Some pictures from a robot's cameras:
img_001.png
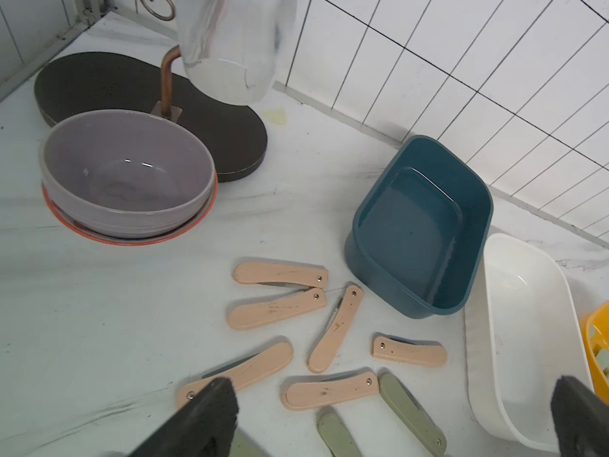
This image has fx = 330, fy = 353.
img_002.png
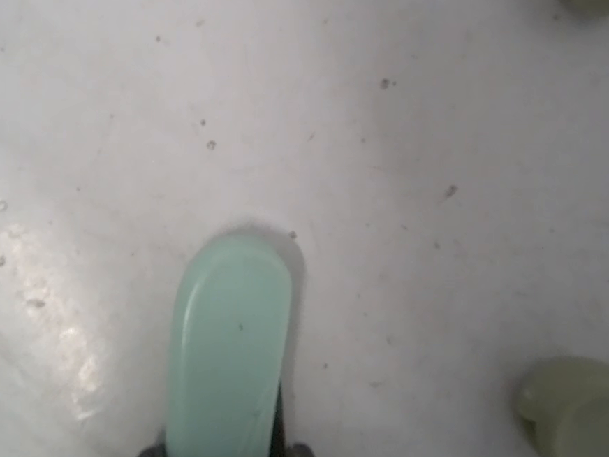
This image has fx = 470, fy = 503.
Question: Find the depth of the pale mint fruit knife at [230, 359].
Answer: Its depth is about 86 mm.

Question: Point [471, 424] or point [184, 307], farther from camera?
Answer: Point [471, 424] lies farther out.

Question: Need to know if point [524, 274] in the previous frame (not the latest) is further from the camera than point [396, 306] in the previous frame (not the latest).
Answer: yes

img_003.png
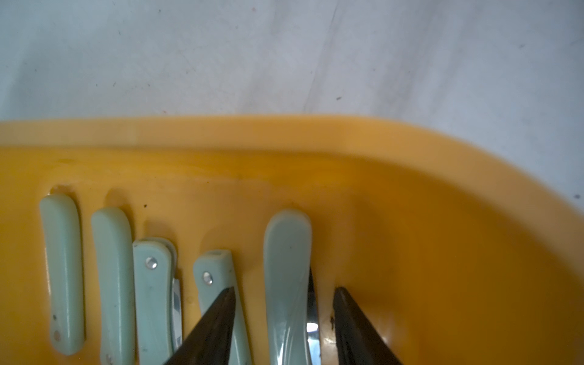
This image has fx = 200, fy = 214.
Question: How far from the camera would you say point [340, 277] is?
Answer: Estimated at 88 mm.

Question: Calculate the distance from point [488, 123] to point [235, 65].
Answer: It comes to 113 mm.

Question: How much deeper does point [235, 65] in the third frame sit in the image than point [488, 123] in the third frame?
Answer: Depth difference is 20 mm.

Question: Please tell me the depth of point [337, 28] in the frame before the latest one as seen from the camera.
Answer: That's 93 mm.

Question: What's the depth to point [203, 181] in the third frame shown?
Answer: I'd say 101 mm.

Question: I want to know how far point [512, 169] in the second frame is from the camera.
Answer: It's roughly 101 mm from the lens.

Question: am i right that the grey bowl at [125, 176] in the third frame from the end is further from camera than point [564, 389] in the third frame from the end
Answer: yes

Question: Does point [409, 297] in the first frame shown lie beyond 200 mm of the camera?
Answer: yes

